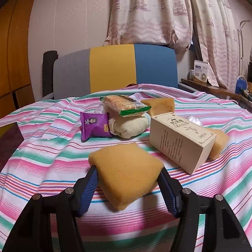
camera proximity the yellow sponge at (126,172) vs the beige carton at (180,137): the yellow sponge
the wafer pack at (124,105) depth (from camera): 0.195 m
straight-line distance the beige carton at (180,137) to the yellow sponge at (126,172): 0.088 m
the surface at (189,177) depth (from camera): 0.131 m
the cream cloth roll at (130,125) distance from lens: 0.202 m
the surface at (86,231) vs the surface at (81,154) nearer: the surface at (86,231)
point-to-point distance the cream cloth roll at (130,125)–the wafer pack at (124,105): 0.034 m
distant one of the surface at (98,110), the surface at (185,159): the surface at (98,110)
